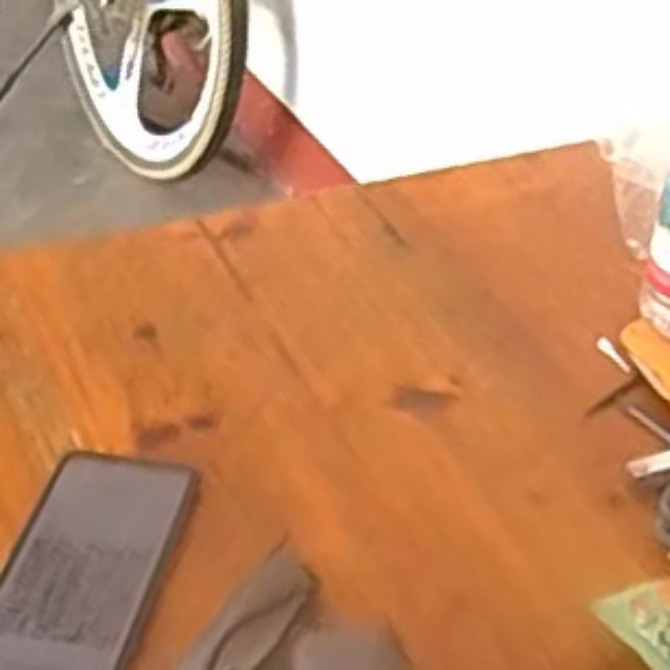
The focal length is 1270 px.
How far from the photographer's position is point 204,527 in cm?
69.6

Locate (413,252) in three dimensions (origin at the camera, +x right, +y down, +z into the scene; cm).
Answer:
(5.7, -6.0, 91.3)

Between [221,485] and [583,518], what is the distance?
0.662 feet

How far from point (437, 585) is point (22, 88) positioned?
1717 mm

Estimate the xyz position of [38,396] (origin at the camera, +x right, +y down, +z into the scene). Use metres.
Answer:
(-0.177, 0.036, 0.788)

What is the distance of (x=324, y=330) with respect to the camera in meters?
0.83

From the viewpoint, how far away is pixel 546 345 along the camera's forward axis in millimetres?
830

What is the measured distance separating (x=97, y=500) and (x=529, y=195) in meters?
0.45

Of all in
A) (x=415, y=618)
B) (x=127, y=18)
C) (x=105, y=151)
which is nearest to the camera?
(x=415, y=618)

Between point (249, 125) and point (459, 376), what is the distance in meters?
1.24

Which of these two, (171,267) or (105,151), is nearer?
(171,267)

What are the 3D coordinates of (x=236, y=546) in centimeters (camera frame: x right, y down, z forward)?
(-5.1, 11.0, 68.5)

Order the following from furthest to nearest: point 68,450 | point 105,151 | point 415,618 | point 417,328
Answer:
1. point 105,151
2. point 417,328
3. point 68,450
4. point 415,618

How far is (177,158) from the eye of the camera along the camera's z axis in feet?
6.62

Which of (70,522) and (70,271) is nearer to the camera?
(70,522)

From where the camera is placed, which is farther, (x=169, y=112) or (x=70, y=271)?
(x=169, y=112)

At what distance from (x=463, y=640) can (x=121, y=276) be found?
0.37 metres

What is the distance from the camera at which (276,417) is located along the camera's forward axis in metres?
0.77

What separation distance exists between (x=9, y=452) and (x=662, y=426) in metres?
0.38

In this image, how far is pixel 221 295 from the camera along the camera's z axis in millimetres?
865

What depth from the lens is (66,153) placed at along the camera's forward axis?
2189 millimetres

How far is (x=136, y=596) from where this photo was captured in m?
0.65

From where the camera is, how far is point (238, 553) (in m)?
0.68
